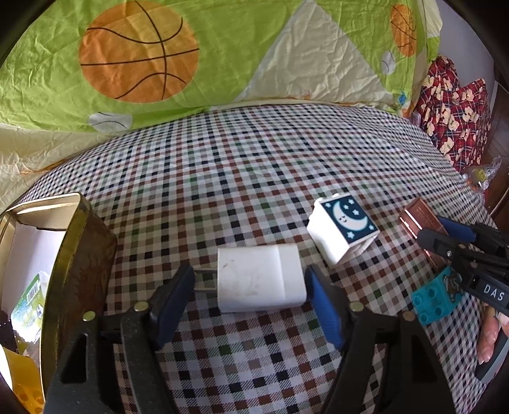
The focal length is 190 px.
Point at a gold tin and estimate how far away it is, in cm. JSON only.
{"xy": [85, 255], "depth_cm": 9.0}
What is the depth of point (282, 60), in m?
0.216
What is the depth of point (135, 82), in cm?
16.8
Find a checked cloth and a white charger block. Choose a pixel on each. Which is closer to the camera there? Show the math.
Checked cloth: pixel (183, 189), depth: about 16.9 cm
White charger block: pixel (258, 278), depth: about 9.9 cm
Compare the depths: 9.9 < 16.9
Closer to the camera: white charger block
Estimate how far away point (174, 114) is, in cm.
24.2
